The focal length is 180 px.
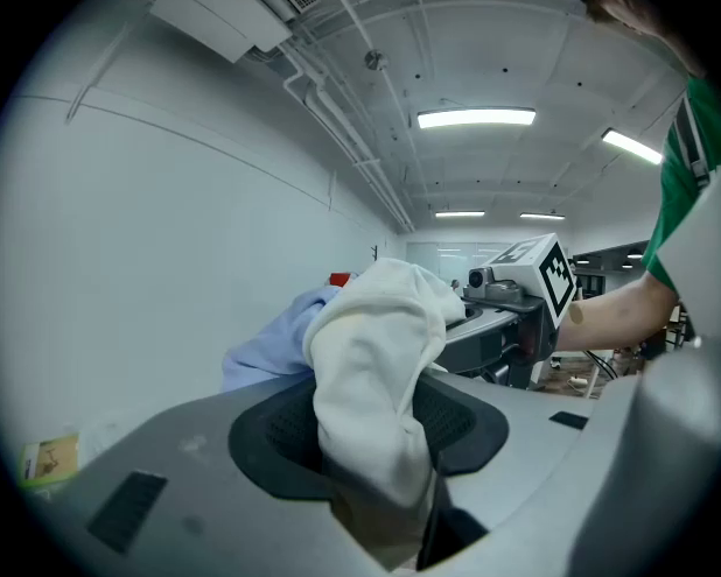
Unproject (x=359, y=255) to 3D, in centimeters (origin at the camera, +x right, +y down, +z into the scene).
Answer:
(-1.1, -58.4, 311.0)

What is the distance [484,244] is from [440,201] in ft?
5.846

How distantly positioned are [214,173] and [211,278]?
76.9cm

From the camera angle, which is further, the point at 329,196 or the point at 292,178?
the point at 329,196

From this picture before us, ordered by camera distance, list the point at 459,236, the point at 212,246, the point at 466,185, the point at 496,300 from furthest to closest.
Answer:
the point at 459,236 → the point at 466,185 → the point at 212,246 → the point at 496,300

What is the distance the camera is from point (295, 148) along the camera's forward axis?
61.85 inches

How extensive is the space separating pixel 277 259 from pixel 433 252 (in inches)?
183.38

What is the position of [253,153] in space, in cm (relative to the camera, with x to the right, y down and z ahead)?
(-93.5, -116.9, 116.8)

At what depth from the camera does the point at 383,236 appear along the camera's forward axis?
4.184 m

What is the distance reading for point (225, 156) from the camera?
96.2 cm

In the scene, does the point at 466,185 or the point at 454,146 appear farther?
the point at 466,185

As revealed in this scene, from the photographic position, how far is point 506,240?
394.6 centimetres

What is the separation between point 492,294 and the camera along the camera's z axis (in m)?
0.154

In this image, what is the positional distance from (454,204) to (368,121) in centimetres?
386.2

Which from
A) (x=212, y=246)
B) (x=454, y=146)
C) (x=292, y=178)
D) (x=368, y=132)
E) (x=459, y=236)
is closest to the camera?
(x=212, y=246)

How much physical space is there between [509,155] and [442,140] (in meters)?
1.410

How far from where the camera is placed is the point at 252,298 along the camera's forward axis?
1.358 meters

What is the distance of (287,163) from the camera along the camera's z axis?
1519 mm

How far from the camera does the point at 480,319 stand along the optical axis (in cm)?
12.8

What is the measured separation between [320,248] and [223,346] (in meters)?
1.484

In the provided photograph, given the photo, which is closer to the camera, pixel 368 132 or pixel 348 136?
pixel 348 136

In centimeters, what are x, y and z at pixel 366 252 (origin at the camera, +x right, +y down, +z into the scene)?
(12.3, -70.2, 336.7)

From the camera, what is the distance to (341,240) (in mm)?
2552
